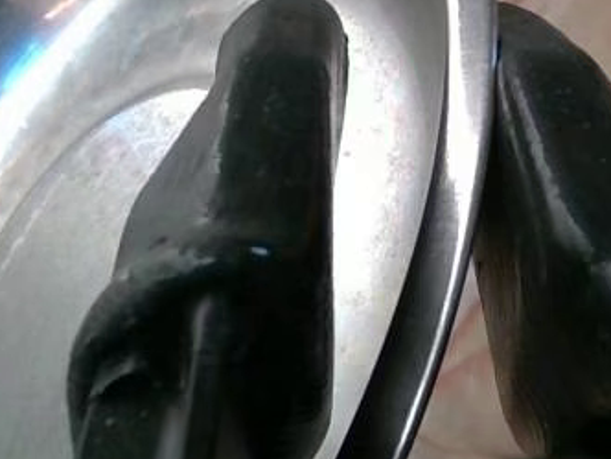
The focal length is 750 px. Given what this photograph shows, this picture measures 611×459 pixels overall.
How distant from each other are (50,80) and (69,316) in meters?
0.072

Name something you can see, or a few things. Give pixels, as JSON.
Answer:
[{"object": "plate", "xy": [129, 181]}]

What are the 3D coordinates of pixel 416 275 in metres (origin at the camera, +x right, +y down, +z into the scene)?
(0.011, 0.004, 0.072)

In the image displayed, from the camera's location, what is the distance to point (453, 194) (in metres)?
0.070

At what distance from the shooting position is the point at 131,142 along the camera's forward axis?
0.609 ft

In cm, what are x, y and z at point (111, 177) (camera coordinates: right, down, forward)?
(-4.7, -1.3, 18.5)

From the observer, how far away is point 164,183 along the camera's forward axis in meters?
0.072

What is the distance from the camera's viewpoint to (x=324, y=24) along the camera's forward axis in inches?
3.36

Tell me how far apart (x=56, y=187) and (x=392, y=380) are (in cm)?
14.9

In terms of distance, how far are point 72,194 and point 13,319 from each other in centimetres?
3.2

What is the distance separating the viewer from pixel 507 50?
0.242 feet

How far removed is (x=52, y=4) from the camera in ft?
0.662

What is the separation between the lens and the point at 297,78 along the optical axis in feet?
0.238

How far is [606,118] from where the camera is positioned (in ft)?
0.216

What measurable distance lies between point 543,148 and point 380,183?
5.6 centimetres
